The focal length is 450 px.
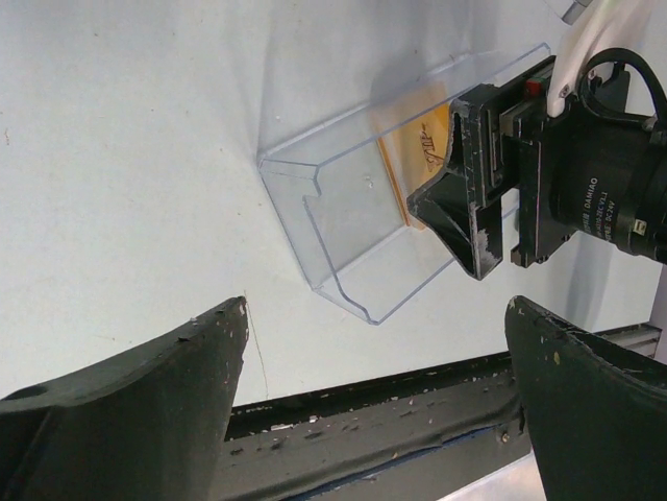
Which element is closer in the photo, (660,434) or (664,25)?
(660,434)

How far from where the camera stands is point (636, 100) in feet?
1.570

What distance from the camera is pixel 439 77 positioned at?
311 millimetres

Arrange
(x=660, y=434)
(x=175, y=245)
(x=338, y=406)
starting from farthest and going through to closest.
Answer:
(x=338, y=406) > (x=175, y=245) > (x=660, y=434)

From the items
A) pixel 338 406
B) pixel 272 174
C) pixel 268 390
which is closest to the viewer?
pixel 272 174

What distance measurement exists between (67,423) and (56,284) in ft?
0.551

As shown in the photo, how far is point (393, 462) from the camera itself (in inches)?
14.56

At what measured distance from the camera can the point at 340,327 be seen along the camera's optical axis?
12.22 inches

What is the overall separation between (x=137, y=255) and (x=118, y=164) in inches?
1.72

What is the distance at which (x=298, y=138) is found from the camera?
26.2 cm

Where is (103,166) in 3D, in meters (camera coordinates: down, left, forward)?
(-0.038, 0.103, 0.212)

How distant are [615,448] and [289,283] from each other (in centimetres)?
21.9

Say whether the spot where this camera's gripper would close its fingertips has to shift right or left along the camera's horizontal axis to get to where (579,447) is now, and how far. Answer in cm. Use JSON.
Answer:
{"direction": "right", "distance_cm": 3.8}

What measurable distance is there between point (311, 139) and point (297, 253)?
6.8cm

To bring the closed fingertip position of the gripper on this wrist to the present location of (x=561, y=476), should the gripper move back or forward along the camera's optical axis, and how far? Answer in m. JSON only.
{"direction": "back", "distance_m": 0.050}

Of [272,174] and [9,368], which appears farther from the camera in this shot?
[272,174]

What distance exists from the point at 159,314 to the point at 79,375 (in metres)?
0.156

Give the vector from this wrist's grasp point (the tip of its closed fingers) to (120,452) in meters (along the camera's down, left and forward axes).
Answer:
(0.016, 0.050, -0.068)

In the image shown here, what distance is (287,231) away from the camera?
0.890ft

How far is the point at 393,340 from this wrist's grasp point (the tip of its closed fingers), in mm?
203

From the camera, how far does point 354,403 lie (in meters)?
0.333

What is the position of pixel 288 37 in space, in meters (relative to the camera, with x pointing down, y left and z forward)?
(-0.115, 0.024, 0.245)

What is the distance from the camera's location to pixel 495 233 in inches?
8.81

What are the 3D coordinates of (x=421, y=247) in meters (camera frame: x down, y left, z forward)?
(-0.002, -0.068, 0.338)

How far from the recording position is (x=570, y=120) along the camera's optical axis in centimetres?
18.1

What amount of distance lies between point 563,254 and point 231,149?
0.379m

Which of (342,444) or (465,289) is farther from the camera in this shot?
(465,289)
